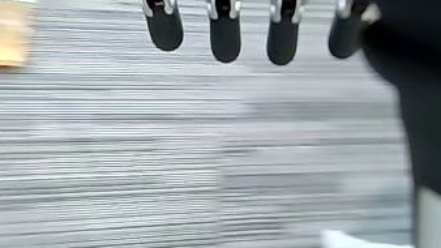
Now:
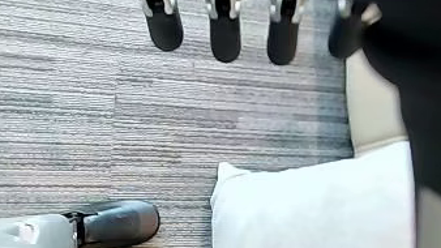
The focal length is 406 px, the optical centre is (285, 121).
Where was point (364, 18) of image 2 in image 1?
on the gripper
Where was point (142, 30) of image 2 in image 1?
[240, 101]
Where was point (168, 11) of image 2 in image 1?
on the gripper
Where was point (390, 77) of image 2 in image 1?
on the gripper
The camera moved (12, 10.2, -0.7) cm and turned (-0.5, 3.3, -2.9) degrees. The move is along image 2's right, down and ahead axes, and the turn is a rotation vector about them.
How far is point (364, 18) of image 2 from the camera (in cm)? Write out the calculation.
In image 1: it moves with the camera, so can't triangulate
Depth by eye ≈ 14.5 cm
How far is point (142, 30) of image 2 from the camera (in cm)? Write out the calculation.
In image 1: (240, 101)
Lens distortion: small
Without the rotation = (240, 101) rotated by (0.5, -3.3, 2.9) degrees = (217, 94)
Disparity in x = 217 − 142 = 75 px
Pixels from centre = 217 − 285 = -68 px
Depth = (focal length × move right − pixels from centre × move ahead) ÷ disparity = (406 × 12 − (-68) × (-0.7)) ÷ 75 = (4872 − 47.6) ÷ 75 = 4824.4 ÷ 75 = 64.3 cm
